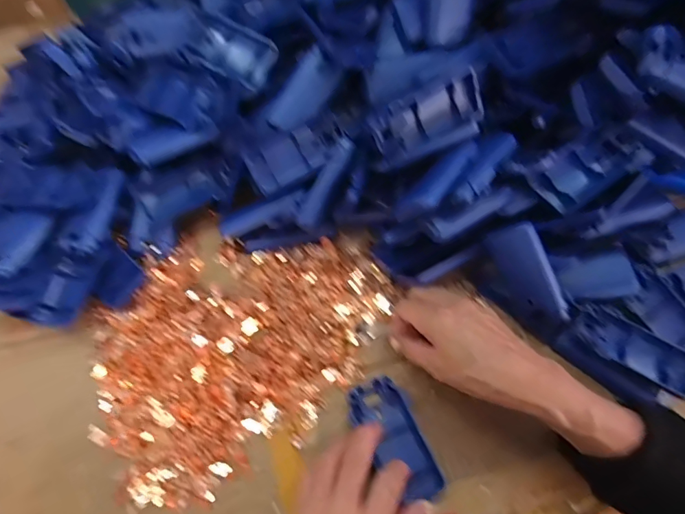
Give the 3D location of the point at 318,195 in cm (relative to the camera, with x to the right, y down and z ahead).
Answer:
(-2.3, -5.6, 39.3)

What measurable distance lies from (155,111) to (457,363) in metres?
0.352

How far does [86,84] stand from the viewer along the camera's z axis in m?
0.395

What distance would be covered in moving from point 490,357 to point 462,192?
0.135 metres

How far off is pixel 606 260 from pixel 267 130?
1.094ft

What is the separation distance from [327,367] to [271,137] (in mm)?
219

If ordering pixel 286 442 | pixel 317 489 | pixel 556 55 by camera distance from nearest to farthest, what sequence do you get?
pixel 317 489
pixel 286 442
pixel 556 55

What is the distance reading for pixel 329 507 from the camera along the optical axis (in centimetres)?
29.4

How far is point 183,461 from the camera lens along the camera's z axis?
1.108 ft

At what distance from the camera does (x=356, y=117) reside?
0.449m

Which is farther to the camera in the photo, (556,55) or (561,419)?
(556,55)

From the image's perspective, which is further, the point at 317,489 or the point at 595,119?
the point at 595,119

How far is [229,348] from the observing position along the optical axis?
370 millimetres

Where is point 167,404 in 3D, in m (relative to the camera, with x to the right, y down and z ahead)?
(-0.147, 0.123, 0.352)

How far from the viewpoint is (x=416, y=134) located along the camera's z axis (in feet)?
1.308

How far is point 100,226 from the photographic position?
1.284 feet

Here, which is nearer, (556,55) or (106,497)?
(106,497)

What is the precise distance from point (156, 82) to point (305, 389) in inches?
12.81

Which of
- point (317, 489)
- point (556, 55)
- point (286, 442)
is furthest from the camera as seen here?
point (556, 55)

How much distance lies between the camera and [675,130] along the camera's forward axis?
1.424ft

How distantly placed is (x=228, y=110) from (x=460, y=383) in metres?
0.315

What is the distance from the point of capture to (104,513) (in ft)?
1.051

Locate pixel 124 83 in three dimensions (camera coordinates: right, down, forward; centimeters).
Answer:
(-23.4, -18.6, 44.6)
